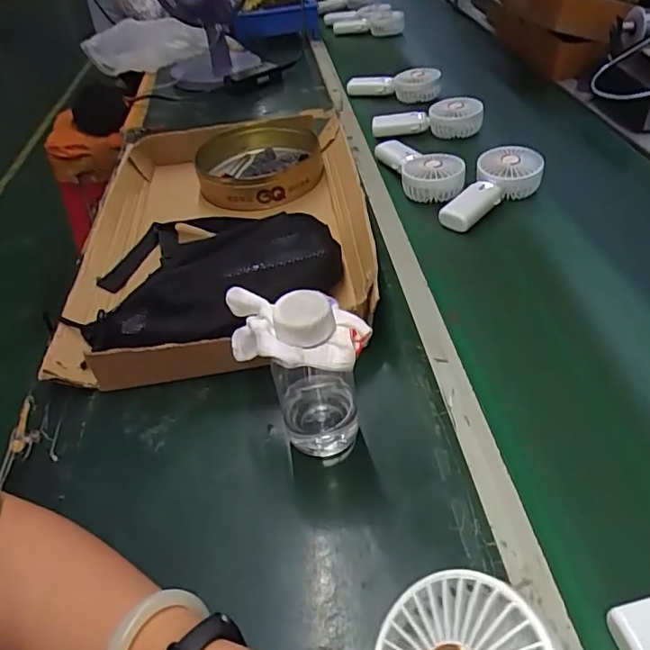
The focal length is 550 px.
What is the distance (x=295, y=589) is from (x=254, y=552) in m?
0.043

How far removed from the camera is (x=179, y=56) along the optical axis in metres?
1.152

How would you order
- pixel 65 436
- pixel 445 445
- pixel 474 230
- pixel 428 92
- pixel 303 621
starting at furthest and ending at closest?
1. pixel 428 92
2. pixel 474 230
3. pixel 65 436
4. pixel 445 445
5. pixel 303 621

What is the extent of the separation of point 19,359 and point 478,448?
1.547 m

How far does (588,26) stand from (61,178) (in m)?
1.246

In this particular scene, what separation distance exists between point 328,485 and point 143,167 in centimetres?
60.2

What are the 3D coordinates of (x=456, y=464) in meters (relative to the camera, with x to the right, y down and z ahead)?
(0.108, 0.114, 0.448)

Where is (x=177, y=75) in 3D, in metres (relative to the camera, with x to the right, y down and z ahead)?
(-0.297, -0.504, 1.103)

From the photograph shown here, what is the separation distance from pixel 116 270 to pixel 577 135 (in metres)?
0.744

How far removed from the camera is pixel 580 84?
3.389ft

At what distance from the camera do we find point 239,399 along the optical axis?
1.739 feet

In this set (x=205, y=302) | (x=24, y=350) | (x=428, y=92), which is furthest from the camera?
(x=24, y=350)

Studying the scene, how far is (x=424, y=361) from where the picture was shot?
0.528m

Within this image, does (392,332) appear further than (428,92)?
No

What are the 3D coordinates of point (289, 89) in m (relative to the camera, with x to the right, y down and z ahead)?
(-0.069, -0.456, 1.059)

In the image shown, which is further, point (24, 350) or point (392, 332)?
point (24, 350)

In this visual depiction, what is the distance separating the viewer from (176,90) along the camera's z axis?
1.089 meters

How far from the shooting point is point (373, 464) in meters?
0.464

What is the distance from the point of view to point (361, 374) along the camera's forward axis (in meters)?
0.546

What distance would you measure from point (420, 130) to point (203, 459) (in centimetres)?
67.2

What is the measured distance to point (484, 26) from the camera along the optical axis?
1.315 metres

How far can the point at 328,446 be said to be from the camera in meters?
0.468

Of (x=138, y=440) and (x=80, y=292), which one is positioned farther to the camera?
(x=80, y=292)
